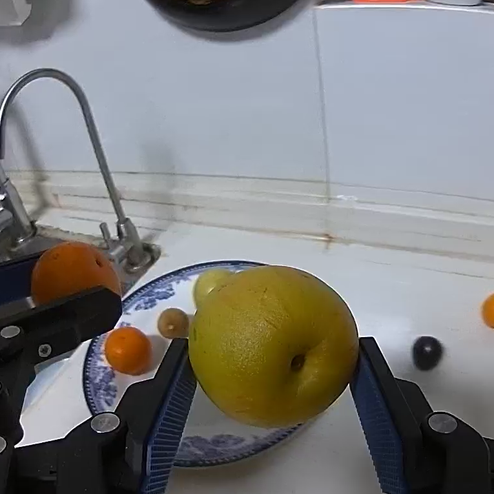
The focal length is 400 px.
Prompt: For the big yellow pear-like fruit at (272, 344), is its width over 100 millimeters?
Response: no

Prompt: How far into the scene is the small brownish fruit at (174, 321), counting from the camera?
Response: 330 millimeters

